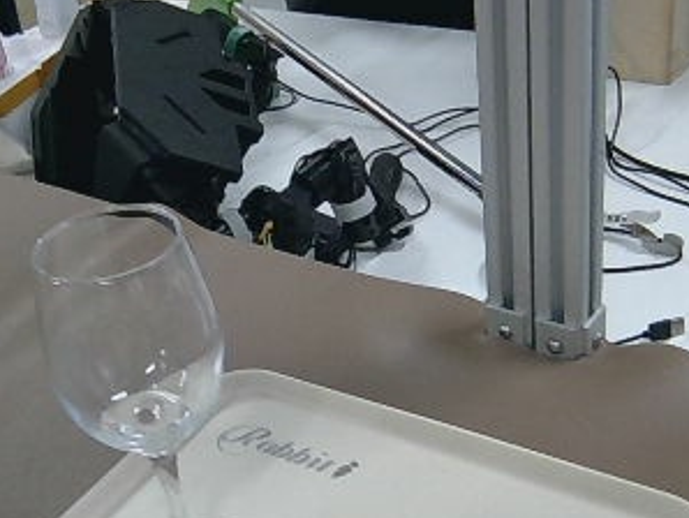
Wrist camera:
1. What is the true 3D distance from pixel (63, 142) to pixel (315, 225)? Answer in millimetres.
~289 mm
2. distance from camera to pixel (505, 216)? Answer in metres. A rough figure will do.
~0.63 m
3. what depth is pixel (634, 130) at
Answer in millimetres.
~1137 mm
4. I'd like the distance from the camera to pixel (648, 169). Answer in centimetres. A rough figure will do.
~106 cm
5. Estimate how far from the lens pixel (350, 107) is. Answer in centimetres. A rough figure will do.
~124 cm
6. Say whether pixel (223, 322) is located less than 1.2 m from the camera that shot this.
yes
